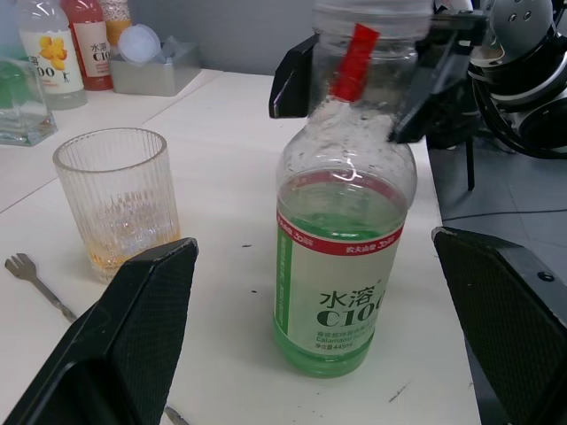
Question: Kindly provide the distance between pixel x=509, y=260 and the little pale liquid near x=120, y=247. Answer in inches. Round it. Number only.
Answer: 9

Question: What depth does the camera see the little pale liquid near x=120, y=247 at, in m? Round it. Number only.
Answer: 0.23

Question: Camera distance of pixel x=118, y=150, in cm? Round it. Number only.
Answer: 25

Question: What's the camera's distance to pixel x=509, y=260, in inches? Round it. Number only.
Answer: 3

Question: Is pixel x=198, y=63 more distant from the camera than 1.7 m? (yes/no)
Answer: no

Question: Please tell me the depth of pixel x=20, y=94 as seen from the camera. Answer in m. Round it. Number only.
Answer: 0.39

